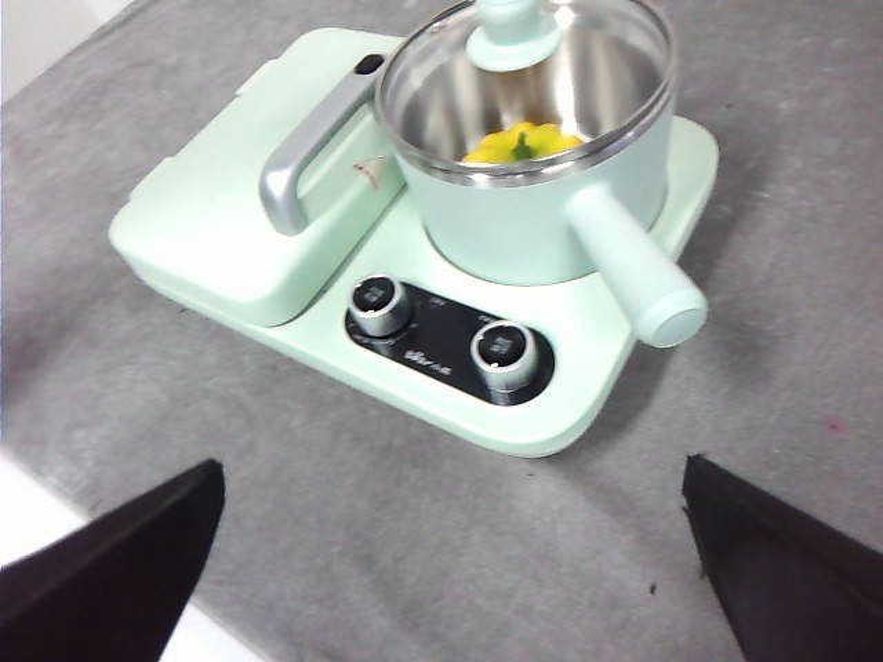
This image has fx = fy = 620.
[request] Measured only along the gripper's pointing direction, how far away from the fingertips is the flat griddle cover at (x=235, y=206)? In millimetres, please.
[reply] 306
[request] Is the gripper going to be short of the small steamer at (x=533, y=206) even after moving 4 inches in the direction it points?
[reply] yes
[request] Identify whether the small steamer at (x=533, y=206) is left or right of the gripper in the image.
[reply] right
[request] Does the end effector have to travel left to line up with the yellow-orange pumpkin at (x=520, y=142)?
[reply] no
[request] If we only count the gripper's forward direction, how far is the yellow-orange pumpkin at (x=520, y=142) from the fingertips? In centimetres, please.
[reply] 25.8
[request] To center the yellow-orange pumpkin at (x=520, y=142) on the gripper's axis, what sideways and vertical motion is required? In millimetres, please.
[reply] right: 38 and up: 43
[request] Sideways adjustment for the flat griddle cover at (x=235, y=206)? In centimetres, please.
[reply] left: 14.3
